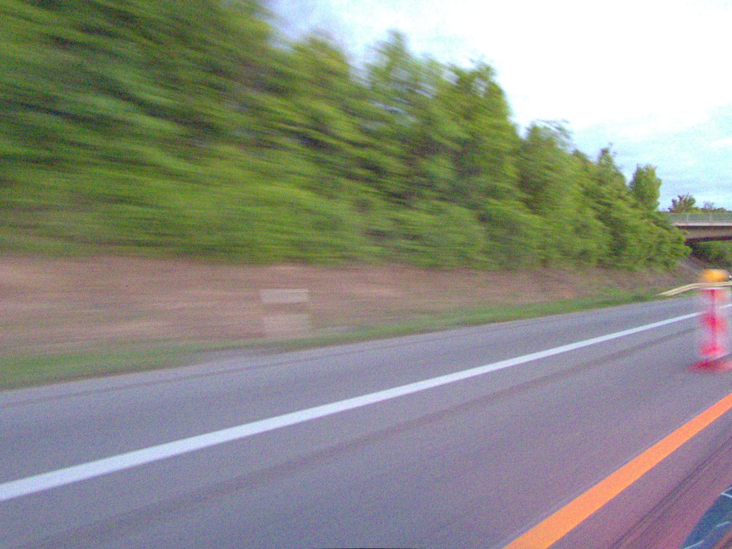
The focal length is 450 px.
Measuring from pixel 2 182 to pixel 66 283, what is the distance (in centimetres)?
354

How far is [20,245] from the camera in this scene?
406 inches

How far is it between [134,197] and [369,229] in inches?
340

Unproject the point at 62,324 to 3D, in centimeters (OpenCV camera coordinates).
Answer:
(-599, 94, 907)

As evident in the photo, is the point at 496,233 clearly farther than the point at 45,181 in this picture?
Yes

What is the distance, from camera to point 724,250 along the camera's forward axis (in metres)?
74.4

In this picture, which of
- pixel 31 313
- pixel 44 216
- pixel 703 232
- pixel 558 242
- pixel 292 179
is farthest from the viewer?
pixel 703 232

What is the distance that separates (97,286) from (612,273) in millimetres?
34402

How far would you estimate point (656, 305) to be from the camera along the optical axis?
1947 centimetres

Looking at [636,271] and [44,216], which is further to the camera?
[636,271]

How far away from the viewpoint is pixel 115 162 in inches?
480

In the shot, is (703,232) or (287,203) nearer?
(287,203)

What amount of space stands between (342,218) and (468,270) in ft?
26.3

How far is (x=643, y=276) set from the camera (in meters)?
37.9

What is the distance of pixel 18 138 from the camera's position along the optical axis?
36.8ft

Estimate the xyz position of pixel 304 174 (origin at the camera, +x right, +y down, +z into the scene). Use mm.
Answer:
(-2217, -3424, 16259)

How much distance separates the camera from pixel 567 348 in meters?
8.78

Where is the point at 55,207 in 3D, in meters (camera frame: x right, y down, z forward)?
(-8.14, -1.69, 11.97)

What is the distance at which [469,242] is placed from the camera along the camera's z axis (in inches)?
827

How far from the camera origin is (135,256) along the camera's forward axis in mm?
11819

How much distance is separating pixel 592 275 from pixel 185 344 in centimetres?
2806

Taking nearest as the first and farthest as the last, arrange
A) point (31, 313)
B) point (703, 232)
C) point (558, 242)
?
point (31, 313) < point (558, 242) < point (703, 232)

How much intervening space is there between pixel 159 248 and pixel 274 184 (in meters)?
4.16
